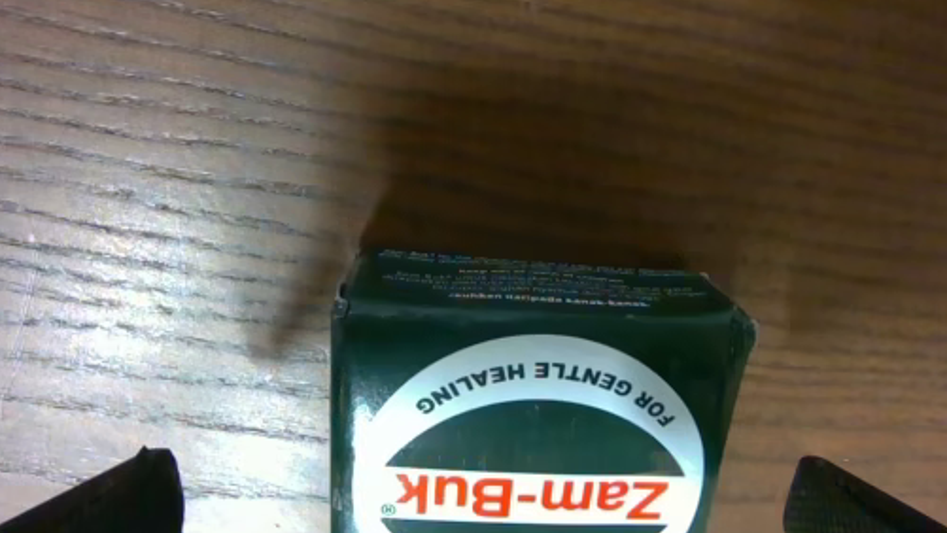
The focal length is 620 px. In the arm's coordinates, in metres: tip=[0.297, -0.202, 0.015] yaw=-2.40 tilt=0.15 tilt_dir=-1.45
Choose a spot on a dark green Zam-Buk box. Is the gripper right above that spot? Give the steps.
Dark green Zam-Buk box: pixel (535, 377)
Where the gripper would land: (480, 500)
Gap right in the image ~ 0.008 m
Gap up in the image ~ 0.022 m
Image right, in the arm's axes = (cos(yaw), sin(yaw)) = (cos(-2.40), sin(-2.40)) = (-0.737, -0.675)
Image up, in the arm's axes = (-sin(yaw), cos(yaw)) = (0.675, -0.737)
Move = gap right * image right + gap up * image up = 0.008 * (-0.737, -0.675) + 0.022 * (0.675, -0.737) = (0.009, -0.022) m
Target = tip + move = (0.297, -0.202) + (0.009, -0.022) = (0.306, -0.224) m
Distance to move = sqrt(0.009**2 + (-0.022)**2) = 0.024 m
Lined up (within 0.02 m)? 0.024 >= 0.02, so no
